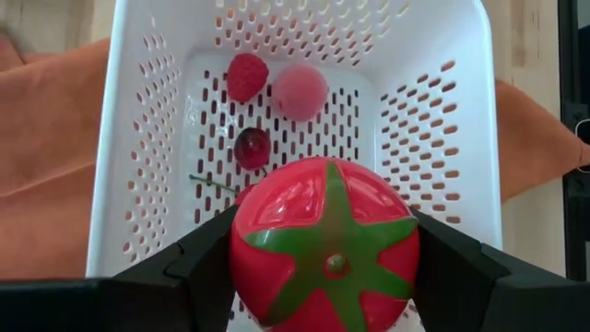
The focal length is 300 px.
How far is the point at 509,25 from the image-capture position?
250mm

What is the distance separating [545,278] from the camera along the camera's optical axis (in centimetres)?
5.8

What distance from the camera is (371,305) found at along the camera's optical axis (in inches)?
2.95

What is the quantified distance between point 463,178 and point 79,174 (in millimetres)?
191

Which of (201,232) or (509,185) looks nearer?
(201,232)

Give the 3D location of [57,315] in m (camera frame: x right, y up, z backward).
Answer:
(-0.029, -0.018, -0.035)

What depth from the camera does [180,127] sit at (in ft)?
0.558

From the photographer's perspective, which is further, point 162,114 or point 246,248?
point 162,114

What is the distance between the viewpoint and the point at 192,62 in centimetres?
17.7

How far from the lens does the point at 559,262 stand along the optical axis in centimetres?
24.5

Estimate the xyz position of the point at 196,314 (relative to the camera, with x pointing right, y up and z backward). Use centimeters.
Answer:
(-2.2, -3.2, -6.5)

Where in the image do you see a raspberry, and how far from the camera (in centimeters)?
(246, 76), 17.3 centimeters

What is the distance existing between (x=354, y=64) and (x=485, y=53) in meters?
0.084

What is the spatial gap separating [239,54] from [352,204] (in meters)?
0.128

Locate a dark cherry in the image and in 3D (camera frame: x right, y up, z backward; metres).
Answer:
(253,147), at (-0.025, 0.013, -0.174)

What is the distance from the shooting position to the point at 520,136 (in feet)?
0.661

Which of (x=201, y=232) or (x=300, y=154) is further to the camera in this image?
(x=300, y=154)

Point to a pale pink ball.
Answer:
(300, 90)

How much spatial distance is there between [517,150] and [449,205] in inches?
3.94

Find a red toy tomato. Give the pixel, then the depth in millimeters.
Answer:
[324, 244], 74 millimeters

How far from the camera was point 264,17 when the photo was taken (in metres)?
0.153
